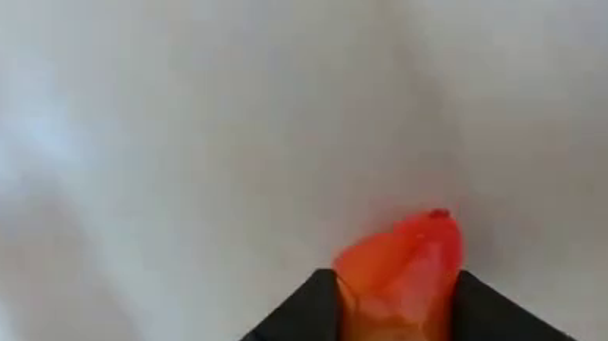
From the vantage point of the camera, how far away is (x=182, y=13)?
0.356ft

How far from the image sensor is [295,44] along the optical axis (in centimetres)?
10.5

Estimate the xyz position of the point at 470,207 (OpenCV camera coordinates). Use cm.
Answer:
(3.6, 0.8, 10.5)

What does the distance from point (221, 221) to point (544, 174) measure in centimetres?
7.2

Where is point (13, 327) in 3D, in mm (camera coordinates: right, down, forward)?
(-80, 44, 144)

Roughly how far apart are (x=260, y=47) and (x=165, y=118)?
0.089ft

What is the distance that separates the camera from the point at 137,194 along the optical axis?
0.404ft

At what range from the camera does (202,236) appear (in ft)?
0.401

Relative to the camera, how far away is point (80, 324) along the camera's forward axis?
0.139 metres

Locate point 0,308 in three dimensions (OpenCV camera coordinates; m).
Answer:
(-0.083, 0.038, 0.143)

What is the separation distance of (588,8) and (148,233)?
10.6 centimetres

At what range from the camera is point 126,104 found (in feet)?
0.384

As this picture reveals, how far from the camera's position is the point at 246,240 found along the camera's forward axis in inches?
4.72

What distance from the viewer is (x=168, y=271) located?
0.127m

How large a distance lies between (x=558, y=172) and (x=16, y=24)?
0.394 ft

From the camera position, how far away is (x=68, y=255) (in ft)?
0.436

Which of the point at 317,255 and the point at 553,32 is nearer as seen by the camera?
the point at 553,32

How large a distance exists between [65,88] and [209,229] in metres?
0.045

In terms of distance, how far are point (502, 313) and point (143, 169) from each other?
84 mm

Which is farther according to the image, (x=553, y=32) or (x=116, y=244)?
(x=116, y=244)

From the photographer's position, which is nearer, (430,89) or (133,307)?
(430,89)
